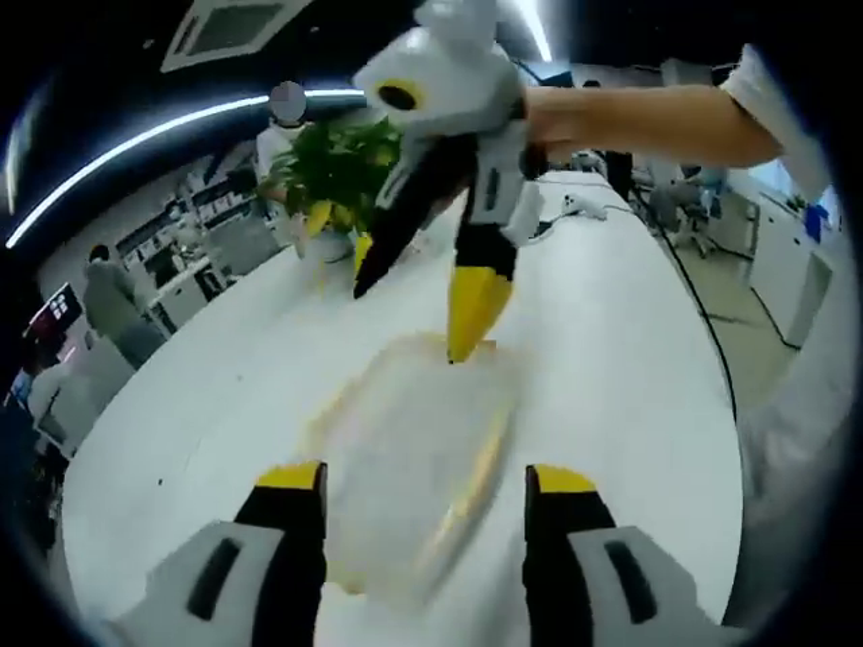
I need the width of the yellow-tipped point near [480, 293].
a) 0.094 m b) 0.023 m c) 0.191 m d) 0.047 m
b) 0.023 m
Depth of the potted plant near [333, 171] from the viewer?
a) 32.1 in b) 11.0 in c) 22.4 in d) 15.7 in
d) 15.7 in
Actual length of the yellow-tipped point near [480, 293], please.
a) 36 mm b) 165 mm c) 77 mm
a) 36 mm
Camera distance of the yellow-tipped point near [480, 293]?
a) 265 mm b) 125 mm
b) 125 mm
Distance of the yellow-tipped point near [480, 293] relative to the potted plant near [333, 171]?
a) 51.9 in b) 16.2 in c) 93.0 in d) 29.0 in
b) 16.2 in
